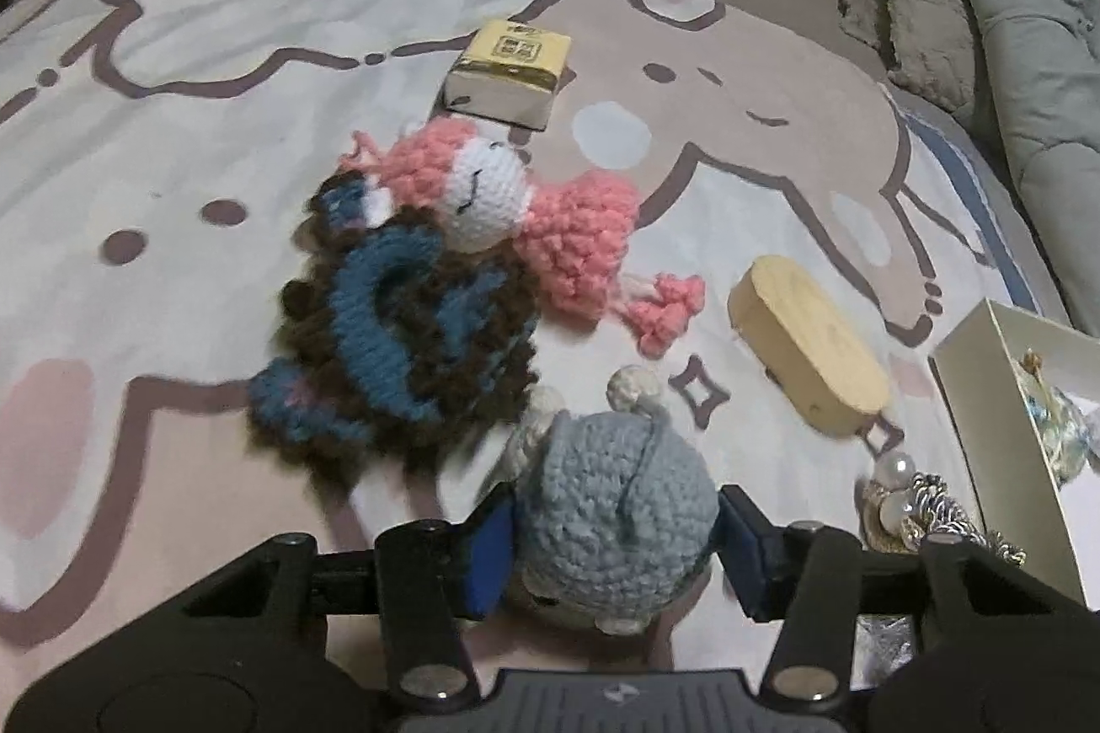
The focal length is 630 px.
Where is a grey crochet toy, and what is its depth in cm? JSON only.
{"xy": [611, 516], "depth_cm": 12.5}
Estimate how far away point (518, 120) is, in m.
0.299
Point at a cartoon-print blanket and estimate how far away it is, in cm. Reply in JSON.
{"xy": [157, 73], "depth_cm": 22.6}
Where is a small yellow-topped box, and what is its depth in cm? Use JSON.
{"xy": [506, 73], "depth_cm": 28.6}
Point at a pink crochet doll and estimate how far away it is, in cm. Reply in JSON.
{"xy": [536, 217], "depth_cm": 22.8}
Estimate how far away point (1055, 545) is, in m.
0.217
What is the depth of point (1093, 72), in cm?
53.9
